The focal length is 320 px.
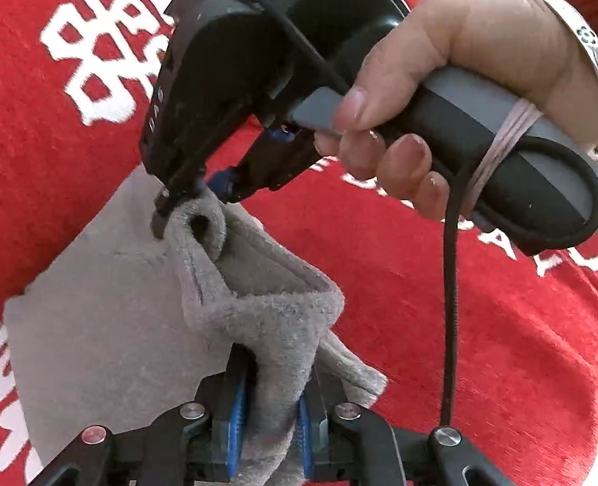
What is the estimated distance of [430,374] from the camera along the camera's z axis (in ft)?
0.587

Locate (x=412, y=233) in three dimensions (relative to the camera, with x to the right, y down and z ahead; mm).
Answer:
(91, -8, 249)

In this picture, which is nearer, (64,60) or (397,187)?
(397,187)

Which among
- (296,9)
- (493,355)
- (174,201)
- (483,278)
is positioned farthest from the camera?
(483,278)

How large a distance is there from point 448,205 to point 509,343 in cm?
16.7

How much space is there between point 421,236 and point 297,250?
101 mm

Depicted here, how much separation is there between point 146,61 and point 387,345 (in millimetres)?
314

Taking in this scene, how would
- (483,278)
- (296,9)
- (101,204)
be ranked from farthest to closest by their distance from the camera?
(101,204) > (483,278) > (296,9)

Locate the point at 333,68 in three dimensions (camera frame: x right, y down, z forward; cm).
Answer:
(1.3, -5.8, 9.6)

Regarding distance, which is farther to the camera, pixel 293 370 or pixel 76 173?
pixel 76 173

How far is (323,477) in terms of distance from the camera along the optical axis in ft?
0.212

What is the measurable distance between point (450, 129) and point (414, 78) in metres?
0.020

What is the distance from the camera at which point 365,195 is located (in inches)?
11.02

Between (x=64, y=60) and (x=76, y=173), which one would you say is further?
(x=76, y=173)

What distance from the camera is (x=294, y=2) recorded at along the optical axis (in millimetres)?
74

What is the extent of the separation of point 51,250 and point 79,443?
0.948 ft

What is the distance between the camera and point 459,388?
0.171 metres

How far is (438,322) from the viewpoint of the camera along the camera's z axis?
0.657 feet

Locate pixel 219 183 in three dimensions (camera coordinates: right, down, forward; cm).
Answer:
(-4.4, -3.4, 17.5)

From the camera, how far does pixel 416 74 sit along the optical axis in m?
0.085

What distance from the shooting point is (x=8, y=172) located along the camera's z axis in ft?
0.615

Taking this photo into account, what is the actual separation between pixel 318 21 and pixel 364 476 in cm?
11.9

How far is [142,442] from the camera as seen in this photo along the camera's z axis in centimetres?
6.4
